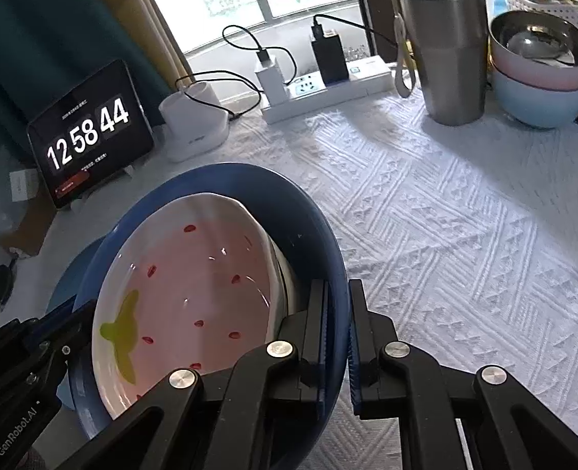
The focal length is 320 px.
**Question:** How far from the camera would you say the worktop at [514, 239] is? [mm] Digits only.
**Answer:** 201

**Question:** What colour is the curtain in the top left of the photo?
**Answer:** The curtain is a dark teal.

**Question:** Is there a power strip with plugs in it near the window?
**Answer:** Yes, there is.

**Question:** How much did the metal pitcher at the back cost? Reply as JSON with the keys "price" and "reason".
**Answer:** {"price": null, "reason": "The photo doesn't show what the pitcher cost."}

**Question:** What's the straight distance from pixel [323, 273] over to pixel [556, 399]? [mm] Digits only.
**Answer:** 180

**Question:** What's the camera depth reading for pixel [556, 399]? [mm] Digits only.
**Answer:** 125

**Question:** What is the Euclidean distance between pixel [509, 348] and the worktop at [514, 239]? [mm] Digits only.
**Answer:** 89

